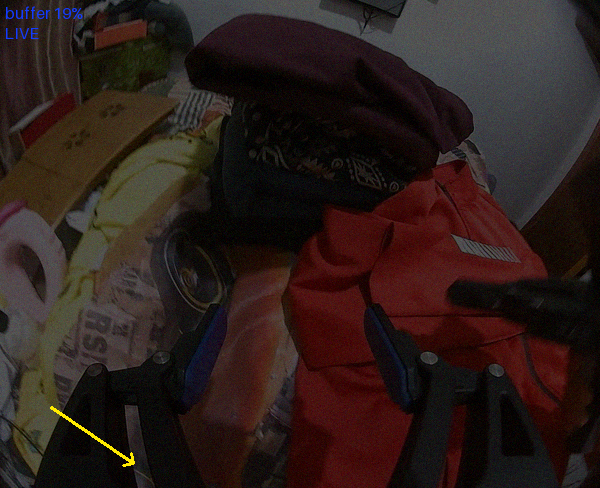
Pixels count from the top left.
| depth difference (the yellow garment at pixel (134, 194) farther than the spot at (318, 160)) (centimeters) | 3.8 |
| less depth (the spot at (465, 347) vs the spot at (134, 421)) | spot at (134, 421) |
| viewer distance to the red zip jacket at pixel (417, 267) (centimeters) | 24.7 |
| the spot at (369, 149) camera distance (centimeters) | 22.9 |
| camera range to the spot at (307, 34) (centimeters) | 12.5 |
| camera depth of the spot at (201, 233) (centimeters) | 28.3 |
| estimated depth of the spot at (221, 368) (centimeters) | 21.9 |
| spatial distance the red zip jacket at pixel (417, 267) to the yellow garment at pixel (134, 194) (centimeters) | 34.1 |
